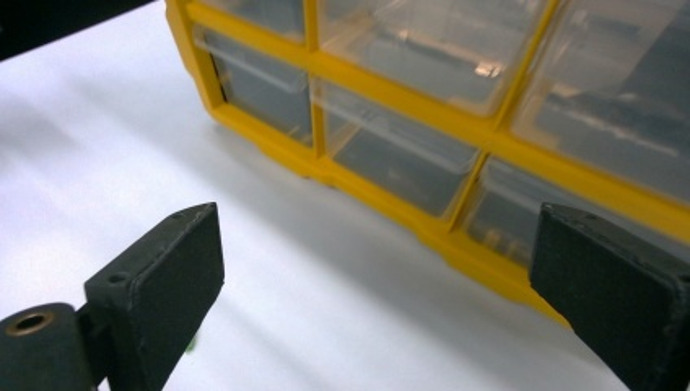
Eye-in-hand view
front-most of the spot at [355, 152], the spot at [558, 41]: The spot at [558, 41]
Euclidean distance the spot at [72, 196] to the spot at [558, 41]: 362mm
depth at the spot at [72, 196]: 301mm
